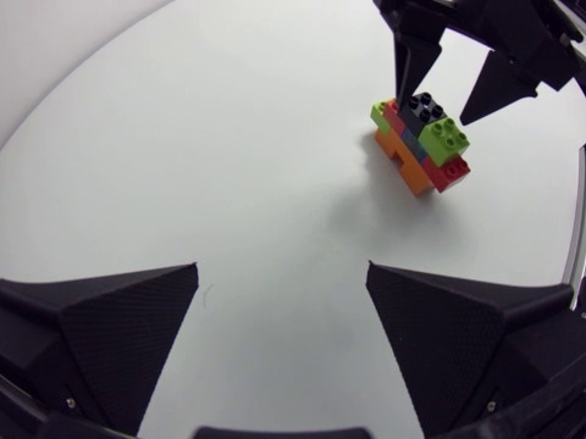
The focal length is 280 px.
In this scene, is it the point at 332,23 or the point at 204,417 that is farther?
the point at 332,23

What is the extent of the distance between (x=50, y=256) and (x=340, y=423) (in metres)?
0.37

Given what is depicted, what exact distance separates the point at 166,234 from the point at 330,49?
1.075 feet

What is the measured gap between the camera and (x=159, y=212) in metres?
0.26

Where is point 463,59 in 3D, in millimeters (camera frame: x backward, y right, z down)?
(-340, 289, -258)

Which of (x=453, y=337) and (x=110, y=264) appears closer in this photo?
(x=453, y=337)

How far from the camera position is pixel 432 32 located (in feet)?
0.41

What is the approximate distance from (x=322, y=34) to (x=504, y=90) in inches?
11.99

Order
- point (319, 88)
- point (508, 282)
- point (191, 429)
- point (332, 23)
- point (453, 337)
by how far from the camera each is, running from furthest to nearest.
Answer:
point (332, 23)
point (319, 88)
point (508, 282)
point (191, 429)
point (453, 337)

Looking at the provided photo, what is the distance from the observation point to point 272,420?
0.626 feet

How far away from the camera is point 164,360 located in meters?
0.08

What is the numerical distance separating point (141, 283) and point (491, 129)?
400mm

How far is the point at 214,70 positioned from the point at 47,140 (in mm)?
317

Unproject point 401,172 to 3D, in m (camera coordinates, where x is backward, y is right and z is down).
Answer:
(-0.261, 0.109, -0.046)

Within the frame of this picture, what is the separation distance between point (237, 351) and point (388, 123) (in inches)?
9.76

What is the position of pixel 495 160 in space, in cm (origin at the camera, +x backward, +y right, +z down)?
(-26.9, 24.9, -6.6)

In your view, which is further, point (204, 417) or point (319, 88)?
point (319, 88)

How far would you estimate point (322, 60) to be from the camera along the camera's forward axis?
1.091ft

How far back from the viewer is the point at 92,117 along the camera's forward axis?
0.32 meters

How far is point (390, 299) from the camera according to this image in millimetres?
91

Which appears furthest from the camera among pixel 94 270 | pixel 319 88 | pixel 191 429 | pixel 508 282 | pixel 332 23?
pixel 332 23

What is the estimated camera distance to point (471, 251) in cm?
23.3

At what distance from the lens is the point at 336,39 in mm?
351
